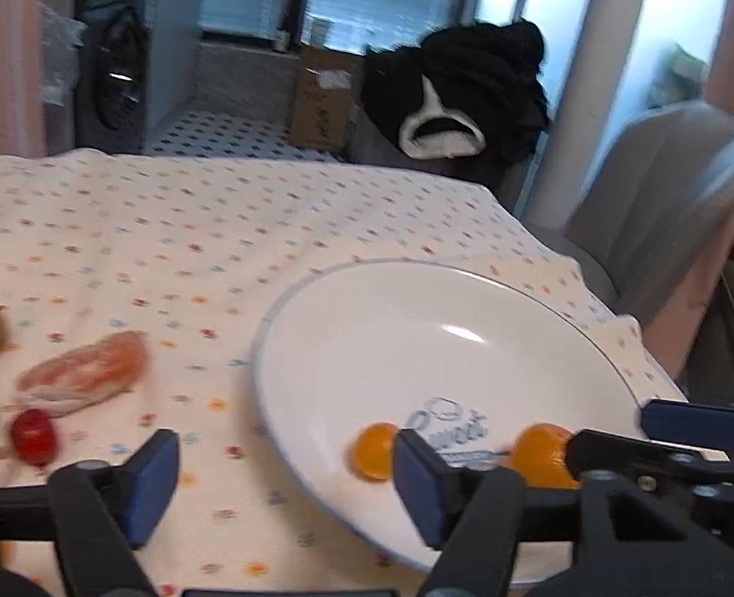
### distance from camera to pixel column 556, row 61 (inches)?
I'd estimate 50.4in.

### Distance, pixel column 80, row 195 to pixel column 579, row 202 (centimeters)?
roughly 114.9cm

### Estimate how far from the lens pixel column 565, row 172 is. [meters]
Pixel column 565, row 172 sits about 1.256m away.

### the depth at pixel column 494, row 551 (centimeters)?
Roughly 7.2cm.

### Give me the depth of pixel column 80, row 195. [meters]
The camera is 0.387m from pixel column 80, row 195.

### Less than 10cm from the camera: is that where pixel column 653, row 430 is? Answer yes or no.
no

